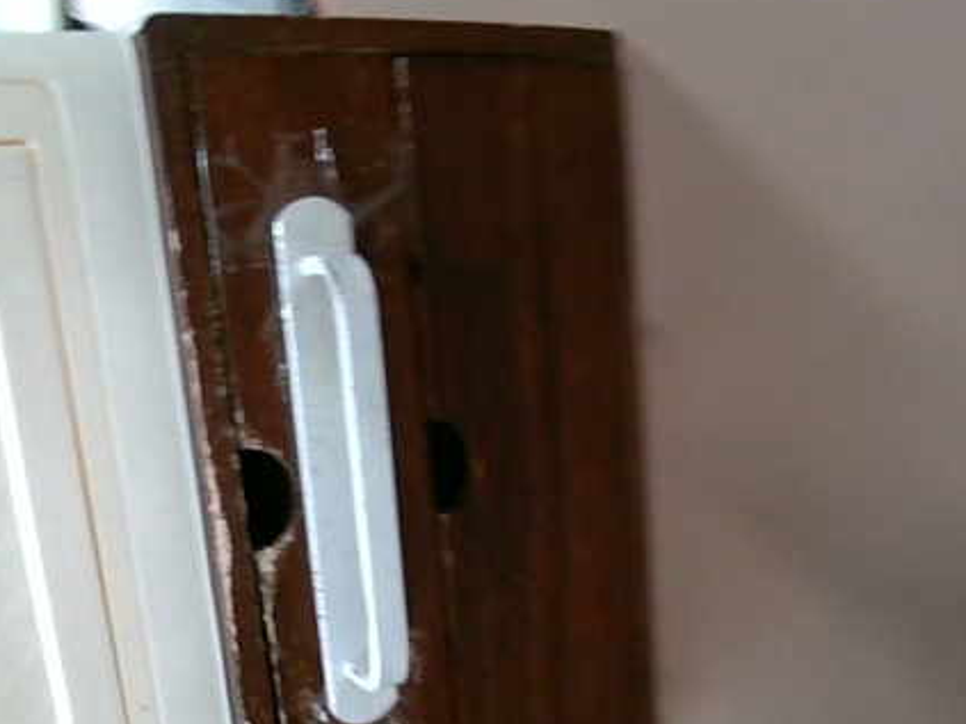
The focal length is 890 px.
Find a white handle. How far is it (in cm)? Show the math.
Location: (325, 282)
Opposite edges: (318, 199), (367, 722)
Size in the image = sqrt((367 - 318)^2 + (722 - 199)^2) = 525 px
Physical size ≈ 21.1 cm
Depth = focal length * physical size / size in the image = 890 * 21.1 / 525 = 35.8 cm
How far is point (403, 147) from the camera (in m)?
0.34
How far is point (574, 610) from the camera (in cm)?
41.3
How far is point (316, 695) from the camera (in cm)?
36.1
